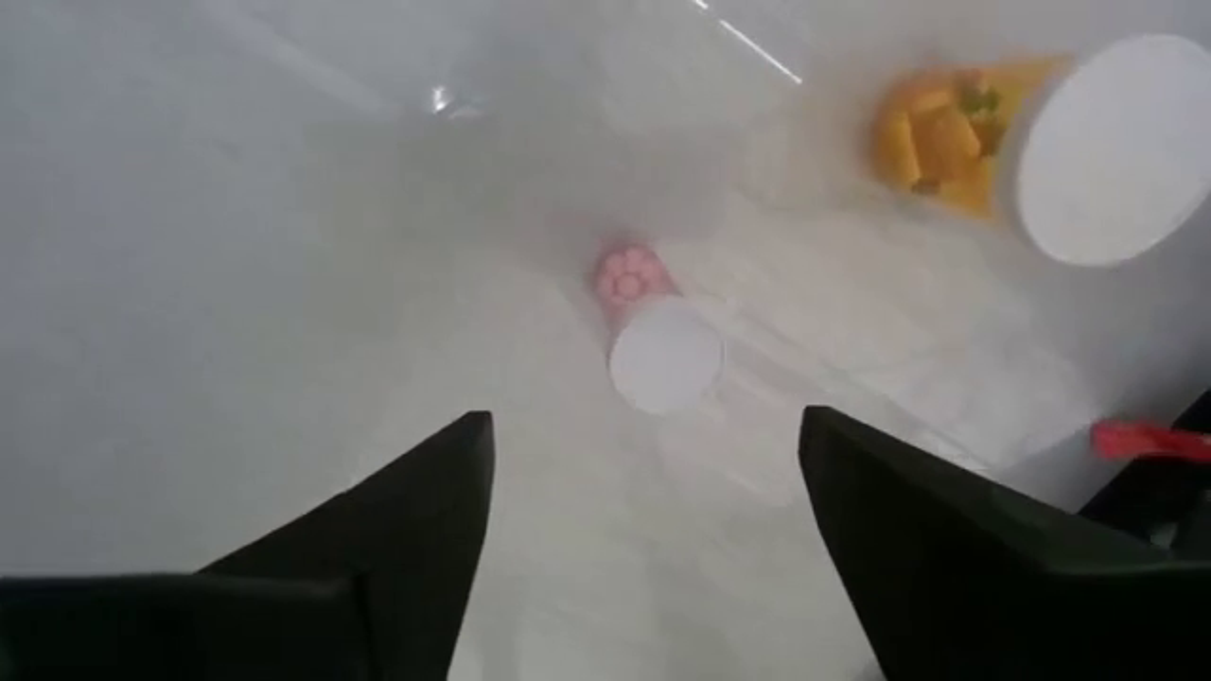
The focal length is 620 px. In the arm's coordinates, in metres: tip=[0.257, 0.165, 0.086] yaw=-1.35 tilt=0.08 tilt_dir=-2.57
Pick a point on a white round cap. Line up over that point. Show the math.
White round cap: at (661, 350)
Going straight down, the gripper lands at: (649, 396)
Error right in the image ≈ 0.002 m
Error up in the image ≈ 0.010 m
Image right, in the arm's axes = (cos(yaw), sin(yaw)) = (cos(-1.35), sin(-1.35)) = (0.219, -0.976)
Image up, in the arm's axes = (-sin(yaw), cos(yaw)) = (0.976, 0.219)
Move = error right * image right + error up * image up = 0.002 * (0.219, -0.976) + 0.010 * (0.976, 0.219) = (0.010, 0.000) m
Target = tip + move = (0.257, 0.165) + (0.010, 0.000) = (0.267, 0.165) m
Distance to move = sqrt(0.010^2 + 0.000^2) = 0.010 m
Lined up before the move (within 0.02 m)? 0.010 < 0.02, so yes
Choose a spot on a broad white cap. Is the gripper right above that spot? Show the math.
Broad white cap: at (1060, 140)
Going straight down, the gripper lands at: (649, 396)
Error right in the image ≈ 0.074 m
Error up in the image ≈ 0.048 m
Image right, in the arm's axes = (cos(yaw), sin(yaw)) = (cos(-1.35), sin(-1.35)) = (0.219, -0.976)
Image up, in the arm's axes = (-sin(yaw), cos(yaw)) = (0.976, 0.219)
Move = error right * image right + error up * image up = 0.074 * (0.219, -0.976) + 0.048 * (0.976, 0.219) = (0.063, -0.062) m
Target = tip + move = (0.257, 0.165) + (0.063, -0.062) = (0.320, 0.103) m
Distance to move = sqrt(0.063^2 + (-0.062)^2) = 0.088 m
Lined up (within 0.02 m)? 0.088 >= 0.02, so no
